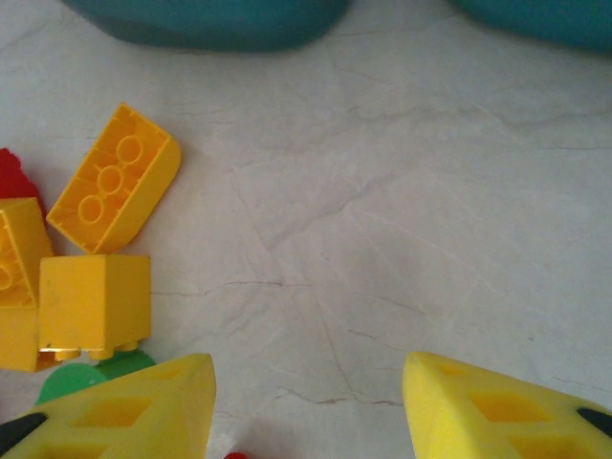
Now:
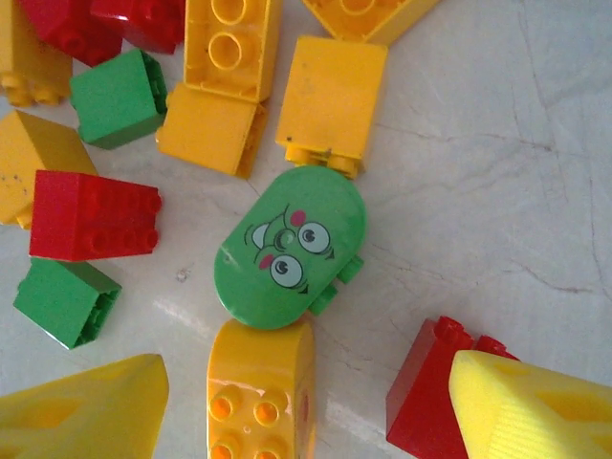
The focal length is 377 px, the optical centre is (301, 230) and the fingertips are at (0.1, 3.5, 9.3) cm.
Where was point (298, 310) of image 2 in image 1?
out of view
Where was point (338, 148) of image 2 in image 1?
[86, 345]
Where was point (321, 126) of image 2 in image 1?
[70, 329]
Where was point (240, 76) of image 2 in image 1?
[17, 291]
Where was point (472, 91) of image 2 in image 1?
[213, 249]
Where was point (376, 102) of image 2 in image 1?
[108, 299]
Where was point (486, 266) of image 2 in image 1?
[260, 396]
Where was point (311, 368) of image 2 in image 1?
out of view
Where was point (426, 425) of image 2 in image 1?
out of view
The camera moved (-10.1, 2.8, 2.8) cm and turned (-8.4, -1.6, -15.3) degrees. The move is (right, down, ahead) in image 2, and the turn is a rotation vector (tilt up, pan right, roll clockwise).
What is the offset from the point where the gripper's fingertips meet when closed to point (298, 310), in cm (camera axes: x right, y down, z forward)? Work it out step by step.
In image 1: out of view, so can't triangulate
Estimated depth ≈ 13.0 cm
Right of the camera = (x - centre x) × depth / focal length = (298 - 301) × 13.0 / 377 = -0.1 cm
Down from the camera = (y - centre y) × depth / focal length = (310 - 230) × 13.0 / 377 = 2.8 cm
Offset = (right, down, depth) - fingertips = (-0.1, 2.8, 13.0) - (0.1, 3.5, 9.3) = (-0.2, -0.7, 3.7) cm
Between the fingers? no
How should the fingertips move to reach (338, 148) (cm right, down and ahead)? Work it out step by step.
In image 1: (86, 345)
Lens distortion: small
With the camera's turn undone = (86, 345) rotated by (8.4, 1.6, 15.3) degrees = (90, 230)
Parallax in x = 90 - 338 = -248 px
Pixels from centre = 90 - 301 = -211 px
Depth = (focal length × move right - pixels from centre × move ahead) / parallax = (377 × (-10.1) - (-211) × 2.8) / (-248) = (-3807.7 - (-590.8)) / (-248) = -3216.9 / (-248) = 13.0 cm
Right of the camera = (x - centre x) × depth / focal length = (338 - 301) × 13.0 / 377 = 1.3 cm
Down from the camera = (y - centre y) × depth / focal length = (148 - 230) × 13.0 / 377 = -2.8 cm
Offset = (right, down, depth) - fingertips = (1.3, -2.8, 13.0) - (0.1, 3.5, 9.3) = (1.2, -6.3, 3.7) cm
Between the fingers? no
